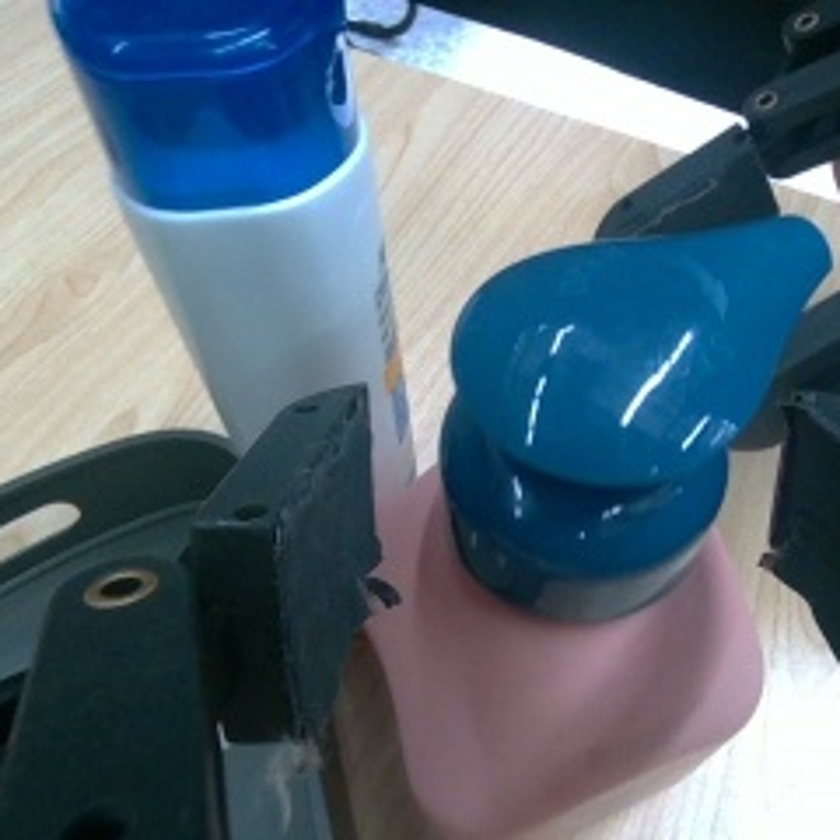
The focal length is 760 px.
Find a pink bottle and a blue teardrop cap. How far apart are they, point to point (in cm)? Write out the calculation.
Pink bottle: at (565, 642), depth ≈ 10.7 cm
Blue teardrop cap: at (617, 341), depth ≈ 8.2 cm
Gap across the image ≈ 4.0 cm
Depth gap = 10.7 − 8.2 = 2.5 cm
Distance = √(gap across the image² + depth gap²) = √(4.0² + 2.5²) = 4.7 cm
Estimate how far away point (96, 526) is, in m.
0.215
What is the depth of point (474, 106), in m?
0.355
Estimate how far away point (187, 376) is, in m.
0.260
